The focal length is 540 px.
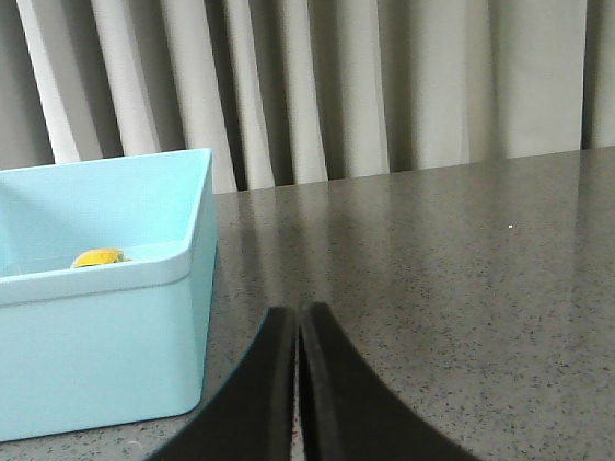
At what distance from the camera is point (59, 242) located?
0.585 meters

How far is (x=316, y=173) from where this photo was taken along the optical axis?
78.4 centimetres

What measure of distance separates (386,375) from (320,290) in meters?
0.127

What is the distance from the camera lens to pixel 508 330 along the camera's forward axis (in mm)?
368

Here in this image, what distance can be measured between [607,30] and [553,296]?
0.508 meters

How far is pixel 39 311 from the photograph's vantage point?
0.908 ft

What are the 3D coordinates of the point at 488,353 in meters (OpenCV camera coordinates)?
(0.115, 0.077, 0.346)

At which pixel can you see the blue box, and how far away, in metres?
(88, 338), 0.286 metres

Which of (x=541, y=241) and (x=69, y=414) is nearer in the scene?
(x=69, y=414)

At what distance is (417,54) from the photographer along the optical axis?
2.400 feet

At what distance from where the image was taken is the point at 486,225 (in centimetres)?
55.3

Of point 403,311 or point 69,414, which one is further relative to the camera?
point 403,311

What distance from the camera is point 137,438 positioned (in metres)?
0.301

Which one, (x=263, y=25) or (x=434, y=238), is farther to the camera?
(x=263, y=25)

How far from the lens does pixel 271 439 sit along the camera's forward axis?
70mm

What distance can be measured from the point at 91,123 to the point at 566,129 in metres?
0.680

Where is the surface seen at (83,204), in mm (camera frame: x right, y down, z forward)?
(-239, -28, 576)

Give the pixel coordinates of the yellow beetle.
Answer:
[99,257]

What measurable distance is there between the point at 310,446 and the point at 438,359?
0.272 meters
